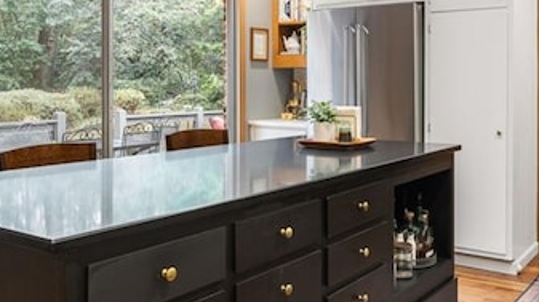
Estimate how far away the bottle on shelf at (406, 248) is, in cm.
258.0
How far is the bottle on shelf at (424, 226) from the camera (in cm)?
271.1
